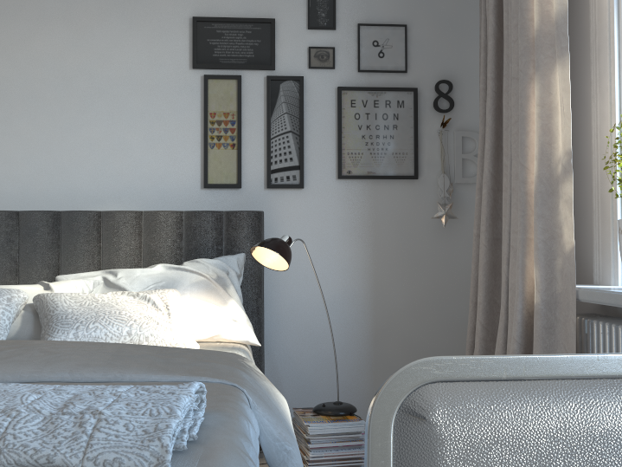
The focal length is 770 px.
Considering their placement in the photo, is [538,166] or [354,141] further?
[354,141]

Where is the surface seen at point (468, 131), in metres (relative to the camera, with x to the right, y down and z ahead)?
(0.72, -0.47, 3.47)

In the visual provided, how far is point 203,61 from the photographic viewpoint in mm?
3419

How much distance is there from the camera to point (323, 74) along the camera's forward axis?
3.46 metres

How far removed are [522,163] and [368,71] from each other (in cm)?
109

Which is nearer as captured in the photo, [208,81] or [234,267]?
[234,267]

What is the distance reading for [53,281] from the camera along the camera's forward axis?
10.5ft

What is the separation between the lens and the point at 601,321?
233 centimetres

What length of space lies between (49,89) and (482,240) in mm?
1968

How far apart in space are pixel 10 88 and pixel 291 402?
1841 millimetres

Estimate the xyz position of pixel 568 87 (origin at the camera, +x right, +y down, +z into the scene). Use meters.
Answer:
(0.82, -0.46, 2.40)

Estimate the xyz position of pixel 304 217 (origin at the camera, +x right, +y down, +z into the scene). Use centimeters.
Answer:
(-3, -7, 344)

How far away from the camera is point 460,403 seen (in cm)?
44

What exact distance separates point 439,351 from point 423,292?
275 mm

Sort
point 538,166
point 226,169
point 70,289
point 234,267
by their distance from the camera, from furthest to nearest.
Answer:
point 226,169 > point 234,267 > point 70,289 > point 538,166

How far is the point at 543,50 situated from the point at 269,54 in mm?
1335

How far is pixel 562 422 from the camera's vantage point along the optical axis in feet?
1.45

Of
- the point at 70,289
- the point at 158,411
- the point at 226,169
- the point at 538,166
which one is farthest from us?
the point at 226,169

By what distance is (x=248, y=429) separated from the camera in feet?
5.65

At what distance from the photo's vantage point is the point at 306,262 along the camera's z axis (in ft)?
11.3

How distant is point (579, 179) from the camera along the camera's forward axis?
2.84 meters

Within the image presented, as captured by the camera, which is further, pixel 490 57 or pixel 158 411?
pixel 490 57

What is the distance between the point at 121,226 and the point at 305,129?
2.99 ft
